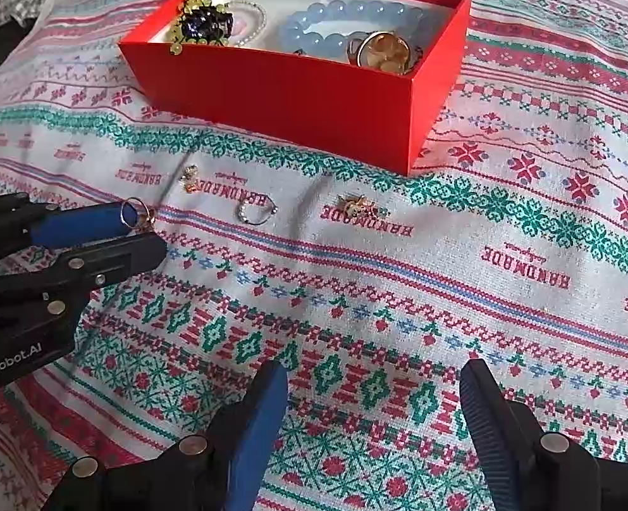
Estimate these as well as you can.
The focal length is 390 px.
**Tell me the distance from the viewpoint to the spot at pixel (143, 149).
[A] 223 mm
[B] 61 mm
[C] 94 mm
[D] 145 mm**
A

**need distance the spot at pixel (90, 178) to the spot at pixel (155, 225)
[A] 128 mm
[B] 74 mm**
B

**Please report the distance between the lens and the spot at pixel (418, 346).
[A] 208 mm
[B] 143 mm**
B

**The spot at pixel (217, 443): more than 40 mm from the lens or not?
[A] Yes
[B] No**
A

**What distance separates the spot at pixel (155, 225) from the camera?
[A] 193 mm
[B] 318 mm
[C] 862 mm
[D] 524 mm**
A

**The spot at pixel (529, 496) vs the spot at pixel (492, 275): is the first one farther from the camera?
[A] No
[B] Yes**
A

